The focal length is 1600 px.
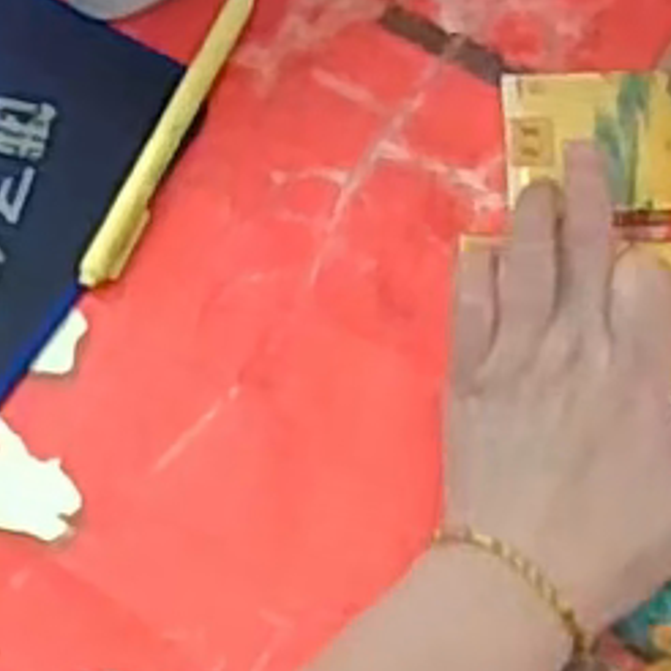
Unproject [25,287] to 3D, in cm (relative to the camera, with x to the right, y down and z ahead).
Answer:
(-11.4, -1.7, 58.2)

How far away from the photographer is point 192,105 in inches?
23.51

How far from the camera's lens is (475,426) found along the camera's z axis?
0.517 m

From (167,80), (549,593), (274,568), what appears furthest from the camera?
(167,80)

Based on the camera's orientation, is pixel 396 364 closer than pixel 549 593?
No

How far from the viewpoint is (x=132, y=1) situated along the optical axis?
620 millimetres

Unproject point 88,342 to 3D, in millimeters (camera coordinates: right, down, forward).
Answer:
(-90, 3, 579)

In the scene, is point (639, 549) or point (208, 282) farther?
point (208, 282)

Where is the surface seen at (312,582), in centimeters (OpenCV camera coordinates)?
(-0.8, 8.3, 54.4)

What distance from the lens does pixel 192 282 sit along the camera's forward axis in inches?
22.99

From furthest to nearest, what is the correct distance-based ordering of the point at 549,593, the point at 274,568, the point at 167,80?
the point at 167,80, the point at 274,568, the point at 549,593

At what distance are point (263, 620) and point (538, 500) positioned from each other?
0.105 metres

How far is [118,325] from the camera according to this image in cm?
57.9

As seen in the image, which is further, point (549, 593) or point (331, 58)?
point (331, 58)

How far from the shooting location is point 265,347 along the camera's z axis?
0.574m

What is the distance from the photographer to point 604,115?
58.3 cm

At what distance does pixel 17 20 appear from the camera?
24.41 inches

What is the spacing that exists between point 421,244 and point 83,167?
130 millimetres

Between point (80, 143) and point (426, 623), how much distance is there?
24.4 centimetres

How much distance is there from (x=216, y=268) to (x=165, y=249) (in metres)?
0.021

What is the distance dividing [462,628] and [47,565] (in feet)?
0.547

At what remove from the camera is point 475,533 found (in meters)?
0.499

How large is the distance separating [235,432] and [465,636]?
0.136 m
